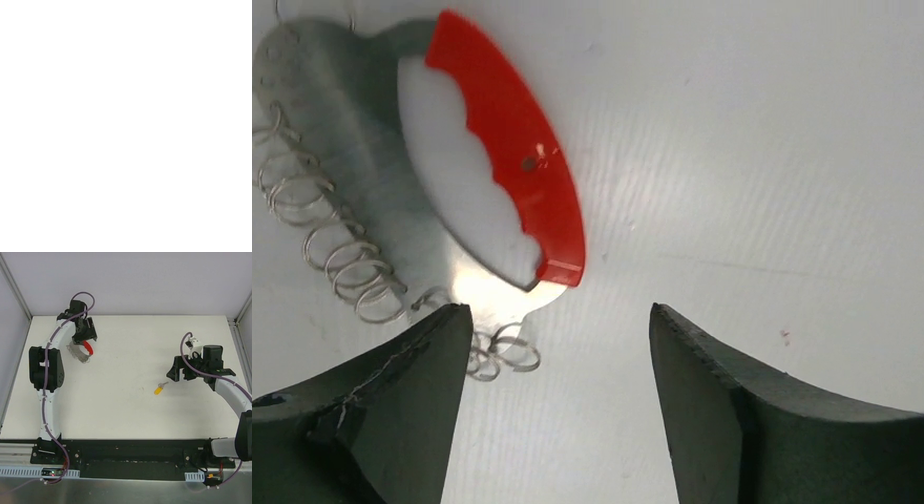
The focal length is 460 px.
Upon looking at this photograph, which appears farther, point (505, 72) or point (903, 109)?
point (903, 109)

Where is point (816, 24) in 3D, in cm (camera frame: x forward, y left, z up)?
(18.9, -9.2, 9.3)

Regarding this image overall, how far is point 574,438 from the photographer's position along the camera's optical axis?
0.254 meters

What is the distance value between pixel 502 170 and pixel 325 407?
136 mm

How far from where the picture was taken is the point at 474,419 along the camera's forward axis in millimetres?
237

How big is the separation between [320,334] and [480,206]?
9.7 centimetres

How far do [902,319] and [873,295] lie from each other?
0.029m

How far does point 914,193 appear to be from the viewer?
231 mm

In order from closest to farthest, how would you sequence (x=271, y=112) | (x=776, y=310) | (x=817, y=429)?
(x=817, y=429) → (x=271, y=112) → (x=776, y=310)

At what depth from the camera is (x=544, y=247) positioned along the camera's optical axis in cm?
20.6

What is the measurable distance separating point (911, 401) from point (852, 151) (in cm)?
17.9

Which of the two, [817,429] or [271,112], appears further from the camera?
[271,112]

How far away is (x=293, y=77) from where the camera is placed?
0.530 ft

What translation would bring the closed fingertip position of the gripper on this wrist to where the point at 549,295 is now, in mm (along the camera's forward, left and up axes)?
(68, 8, -1)

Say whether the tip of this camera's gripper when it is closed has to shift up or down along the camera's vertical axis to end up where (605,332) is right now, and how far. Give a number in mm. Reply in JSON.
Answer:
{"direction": "down", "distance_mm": 21}

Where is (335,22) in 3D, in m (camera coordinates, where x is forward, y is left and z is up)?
(0.158, 0.091, 0.082)

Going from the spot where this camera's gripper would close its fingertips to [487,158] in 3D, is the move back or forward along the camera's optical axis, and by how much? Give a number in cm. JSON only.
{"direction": "forward", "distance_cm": 3.7}

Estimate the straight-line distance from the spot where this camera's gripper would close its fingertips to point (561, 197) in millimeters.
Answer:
65

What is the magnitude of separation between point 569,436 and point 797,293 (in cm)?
14.4

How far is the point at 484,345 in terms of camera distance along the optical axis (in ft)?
0.723

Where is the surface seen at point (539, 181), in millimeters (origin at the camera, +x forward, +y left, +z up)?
(192, 20, 30)

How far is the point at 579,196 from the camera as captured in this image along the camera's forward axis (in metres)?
0.200

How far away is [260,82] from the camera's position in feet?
0.525

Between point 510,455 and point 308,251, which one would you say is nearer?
point 308,251

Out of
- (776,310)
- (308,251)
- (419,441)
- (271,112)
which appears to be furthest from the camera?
(776,310)

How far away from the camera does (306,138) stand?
0.558 ft

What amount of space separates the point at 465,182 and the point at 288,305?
0.098 meters
